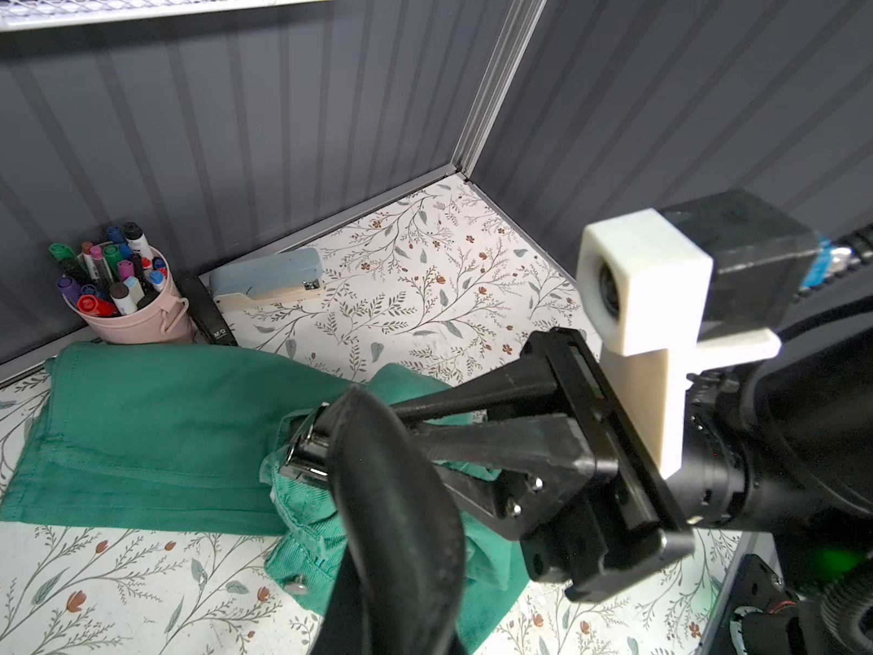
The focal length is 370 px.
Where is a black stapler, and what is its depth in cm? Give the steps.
Location: (212, 322)
Endpoints: (181, 271), (223, 345)
Size in pixels = sqrt((223 - 181)^2 + (345 - 271)^2) = 85 px
True size: about 10.7 cm
Distance from the camera = focal length * true size / size in pixels = 370 * 10.7 / 85 = 46.6 cm
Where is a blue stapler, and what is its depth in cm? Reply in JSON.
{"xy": [270, 278], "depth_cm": 48.8}
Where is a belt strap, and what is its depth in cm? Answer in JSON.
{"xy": [340, 625], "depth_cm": 6.3}
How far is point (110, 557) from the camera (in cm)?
35.5
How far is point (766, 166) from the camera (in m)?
0.472
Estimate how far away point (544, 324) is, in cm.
61.7
